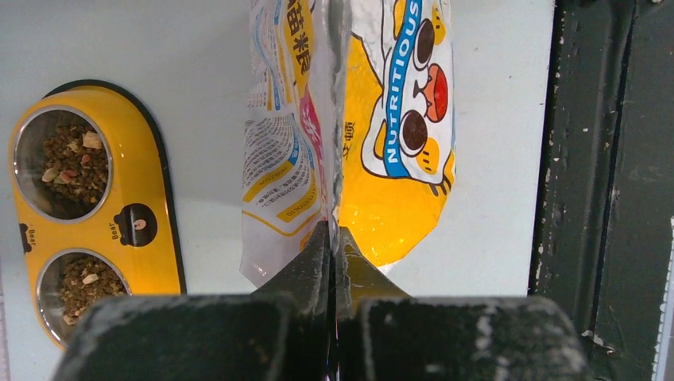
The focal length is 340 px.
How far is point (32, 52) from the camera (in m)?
0.445
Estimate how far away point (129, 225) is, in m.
0.396
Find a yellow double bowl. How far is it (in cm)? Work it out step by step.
Pixel: (122, 233)
Edges: (19, 224), (169, 198)
Size in pixels = √((169 − 19)² + (224 − 198)²) = 152 px
True size ≈ 18.5 cm
Distance from the camera = focal length × true size ÷ size in pixels = 340 × 18.5 ÷ 152 = 41.4 cm
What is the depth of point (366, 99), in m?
0.158
